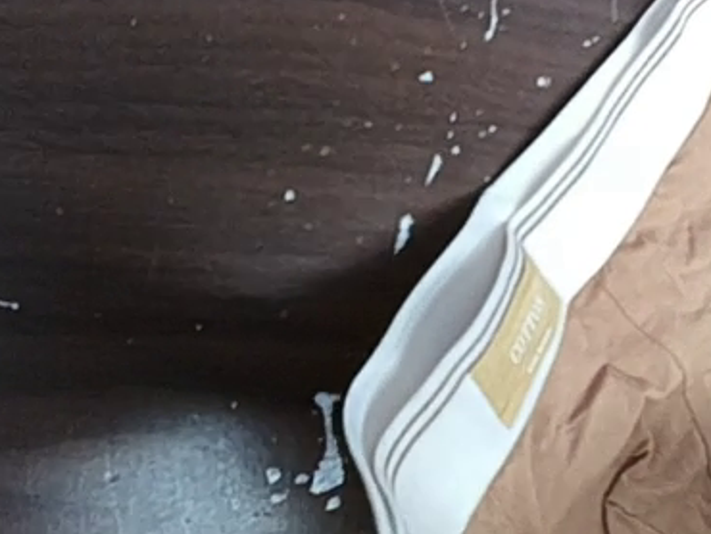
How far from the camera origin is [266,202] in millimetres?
181

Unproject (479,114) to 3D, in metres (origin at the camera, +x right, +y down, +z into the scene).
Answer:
(0.040, -0.049, 0.202)

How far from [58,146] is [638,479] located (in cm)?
23.0

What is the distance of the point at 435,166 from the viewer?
0.649 ft

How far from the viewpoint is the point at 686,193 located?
230mm

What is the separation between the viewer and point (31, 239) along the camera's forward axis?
0.16 m

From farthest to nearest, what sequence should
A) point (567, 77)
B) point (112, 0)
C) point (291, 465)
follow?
point (567, 77)
point (291, 465)
point (112, 0)

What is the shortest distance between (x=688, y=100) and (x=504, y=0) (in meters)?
0.09

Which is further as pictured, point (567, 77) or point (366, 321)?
point (567, 77)

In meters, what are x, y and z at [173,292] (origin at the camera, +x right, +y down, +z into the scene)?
(-0.050, 0.007, 0.173)

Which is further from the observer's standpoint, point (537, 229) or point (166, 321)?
point (537, 229)

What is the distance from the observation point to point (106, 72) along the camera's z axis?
165mm

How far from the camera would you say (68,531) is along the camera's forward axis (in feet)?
0.54

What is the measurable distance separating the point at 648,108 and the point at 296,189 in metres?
0.14

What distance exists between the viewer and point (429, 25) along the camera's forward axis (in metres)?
0.20

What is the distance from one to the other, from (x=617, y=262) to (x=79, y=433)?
0.608 feet

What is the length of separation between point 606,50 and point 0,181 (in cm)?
20.7

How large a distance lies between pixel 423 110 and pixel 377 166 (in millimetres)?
24

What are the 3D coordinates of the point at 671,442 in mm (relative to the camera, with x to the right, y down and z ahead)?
(126, 70, 230)

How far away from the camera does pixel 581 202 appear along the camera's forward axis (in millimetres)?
209

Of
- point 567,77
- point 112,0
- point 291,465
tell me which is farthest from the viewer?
point 567,77

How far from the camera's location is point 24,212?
0.522 ft

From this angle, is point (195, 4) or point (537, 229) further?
point (537, 229)
